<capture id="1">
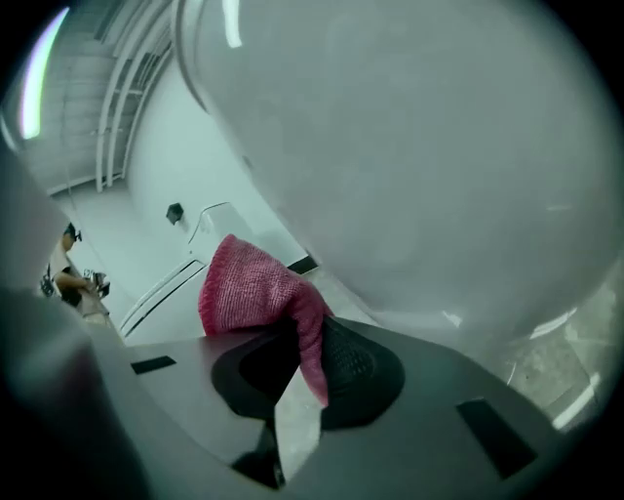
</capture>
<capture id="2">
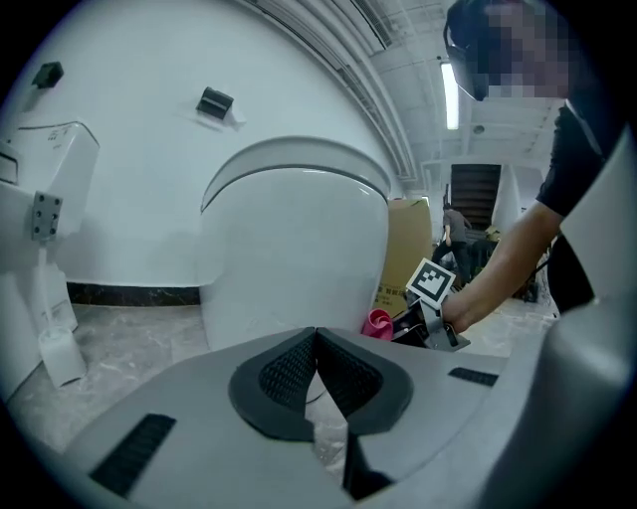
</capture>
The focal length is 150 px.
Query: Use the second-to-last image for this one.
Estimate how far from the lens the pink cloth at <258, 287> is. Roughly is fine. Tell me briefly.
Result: Roughly 84 millimeters.
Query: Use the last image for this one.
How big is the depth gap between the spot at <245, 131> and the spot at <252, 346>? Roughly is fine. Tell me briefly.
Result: By about 612 millimeters.
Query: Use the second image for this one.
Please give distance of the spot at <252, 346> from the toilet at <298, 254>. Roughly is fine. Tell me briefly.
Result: approx 111 millimeters
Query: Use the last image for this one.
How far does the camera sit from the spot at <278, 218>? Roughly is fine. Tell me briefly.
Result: About 175 millimeters.
